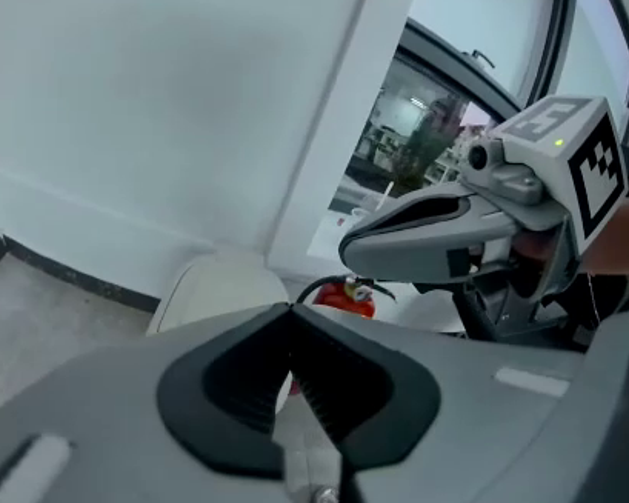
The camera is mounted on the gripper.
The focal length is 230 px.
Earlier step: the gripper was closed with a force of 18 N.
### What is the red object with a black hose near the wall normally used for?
It is a fire extinguisher, used for putting out fires.

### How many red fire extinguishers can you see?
I can see one red fire extinguisher.

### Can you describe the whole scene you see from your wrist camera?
A black-tipped gripper is in the foreground over a grey surface, and a second grey gripper with a black-and-white square marker on it is at the right. Behind them are a pale wall, a cream-coloured rounded object and a red fire extinguisher. A dark-framed window at the upper right shows a view with greenery and buildings or shelving.

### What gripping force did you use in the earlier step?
18 N.

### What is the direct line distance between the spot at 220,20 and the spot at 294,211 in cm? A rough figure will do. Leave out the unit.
42

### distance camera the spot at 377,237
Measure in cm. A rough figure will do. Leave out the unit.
14

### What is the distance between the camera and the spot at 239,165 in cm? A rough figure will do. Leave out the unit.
45

